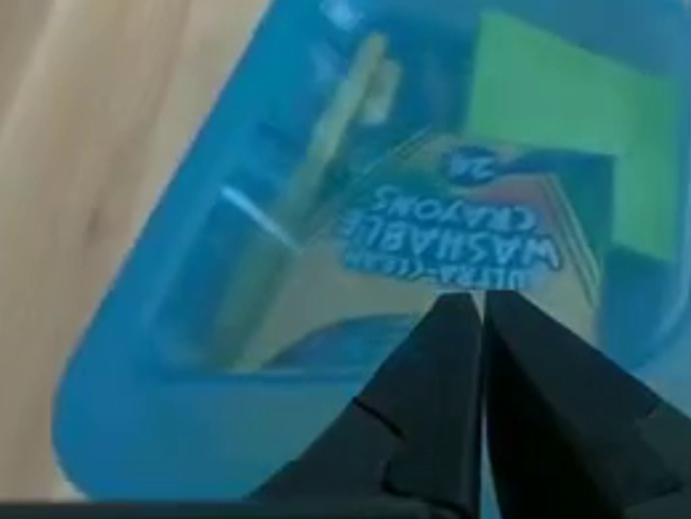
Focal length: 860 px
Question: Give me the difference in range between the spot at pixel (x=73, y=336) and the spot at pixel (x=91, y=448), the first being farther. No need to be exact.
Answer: 71mm

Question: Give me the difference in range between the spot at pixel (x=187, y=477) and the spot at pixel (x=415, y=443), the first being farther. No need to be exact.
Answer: 85mm

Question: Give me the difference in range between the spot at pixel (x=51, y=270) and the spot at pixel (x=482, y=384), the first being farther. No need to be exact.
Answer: 161mm

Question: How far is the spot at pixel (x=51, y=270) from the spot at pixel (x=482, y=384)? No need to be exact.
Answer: 186mm

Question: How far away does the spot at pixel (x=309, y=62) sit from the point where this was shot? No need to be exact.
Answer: 241mm

